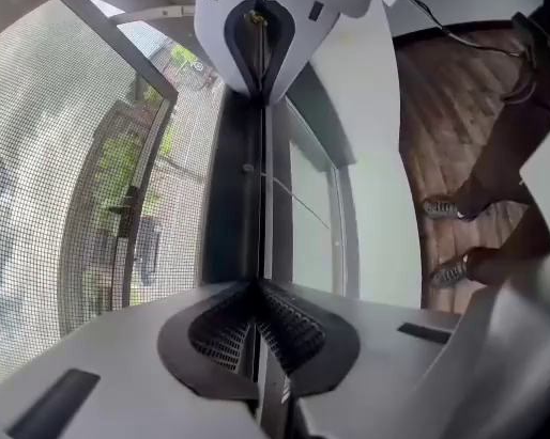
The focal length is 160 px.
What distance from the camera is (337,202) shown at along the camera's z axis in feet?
3.11

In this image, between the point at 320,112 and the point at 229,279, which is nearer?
the point at 229,279

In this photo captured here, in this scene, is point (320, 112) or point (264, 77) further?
point (320, 112)

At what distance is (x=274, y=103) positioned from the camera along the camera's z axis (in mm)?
137

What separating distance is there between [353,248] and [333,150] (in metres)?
0.55

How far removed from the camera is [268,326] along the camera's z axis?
0.09 m

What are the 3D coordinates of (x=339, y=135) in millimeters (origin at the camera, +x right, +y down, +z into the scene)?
(300, -372, 655)

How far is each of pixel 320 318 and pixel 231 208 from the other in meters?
0.09

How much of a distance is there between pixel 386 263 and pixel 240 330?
3.073 ft

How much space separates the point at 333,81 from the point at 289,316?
0.61 meters

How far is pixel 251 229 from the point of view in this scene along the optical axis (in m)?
0.12

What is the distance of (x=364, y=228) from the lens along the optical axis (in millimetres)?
887

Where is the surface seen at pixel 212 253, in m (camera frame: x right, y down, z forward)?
(-0.043, 0.025, 0.107)

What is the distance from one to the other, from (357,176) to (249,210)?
3.282 feet

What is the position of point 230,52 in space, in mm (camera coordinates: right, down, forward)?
(-29, -124, 80)

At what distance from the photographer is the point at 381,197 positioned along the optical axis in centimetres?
84.7

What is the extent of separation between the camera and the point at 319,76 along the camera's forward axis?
38.7 centimetres

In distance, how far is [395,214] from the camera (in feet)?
2.61

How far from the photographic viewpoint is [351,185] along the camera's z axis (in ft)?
3.14

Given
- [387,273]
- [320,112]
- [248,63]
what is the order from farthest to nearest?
1. [387,273]
2. [320,112]
3. [248,63]

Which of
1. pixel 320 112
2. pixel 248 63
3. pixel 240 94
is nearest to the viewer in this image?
pixel 248 63

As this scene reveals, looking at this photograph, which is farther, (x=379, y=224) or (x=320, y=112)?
(x=379, y=224)

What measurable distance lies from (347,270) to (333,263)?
0.12m
